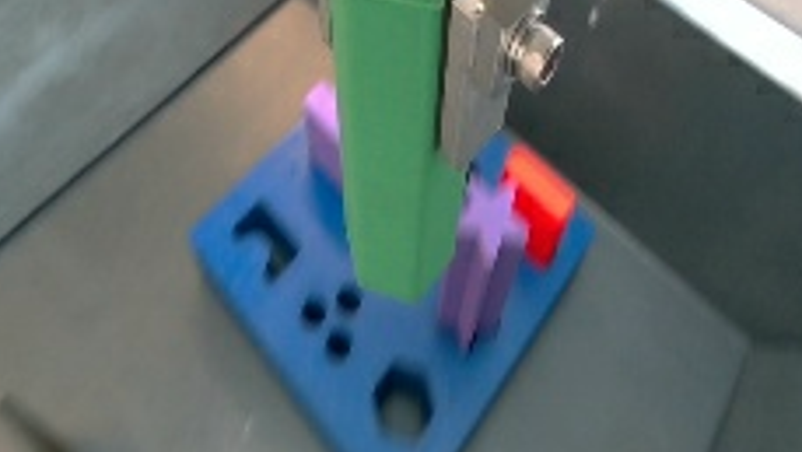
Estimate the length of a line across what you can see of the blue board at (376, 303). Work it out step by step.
Physical span ≈ 23.6 cm
Edge pixels: (222, 204), (502, 384)
Span in pixels = √((502 - 222)² + (384 - 204)²) = 333 px
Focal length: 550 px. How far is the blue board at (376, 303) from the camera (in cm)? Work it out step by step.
Distance = focal length × physical span / span in pixels = 550 × 23.6 / 333 = 39.0 cm
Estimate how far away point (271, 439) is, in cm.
40.9
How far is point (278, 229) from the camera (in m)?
0.440
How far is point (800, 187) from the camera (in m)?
0.375
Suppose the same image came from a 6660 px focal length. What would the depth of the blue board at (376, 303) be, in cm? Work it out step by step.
Distance = focal length × physical span / span in pixels = 6660 × 23.6 / 333 = 472.0 cm
